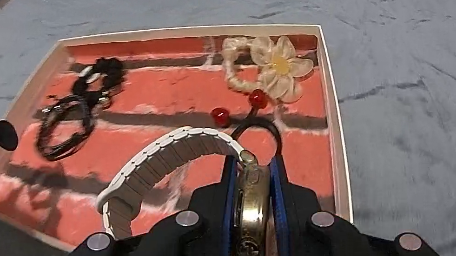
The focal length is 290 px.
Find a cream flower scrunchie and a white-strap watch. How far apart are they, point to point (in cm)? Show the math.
Cream flower scrunchie: pixel (279, 65), depth ~ 26.6 cm
White-strap watch: pixel (119, 203), depth ~ 10.6 cm
Offset in the image plane ~ 11.0 cm
Depth offset = 26.6 - 10.6 = 16.0 cm
Straight-line distance = sqrt(offset in the image plane**2 + depth offset**2) = sqrt(11.0**2 + 16.0**2) = 19.4 cm
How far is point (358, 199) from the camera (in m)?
0.191
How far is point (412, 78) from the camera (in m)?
0.272
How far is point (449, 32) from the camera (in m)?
0.324
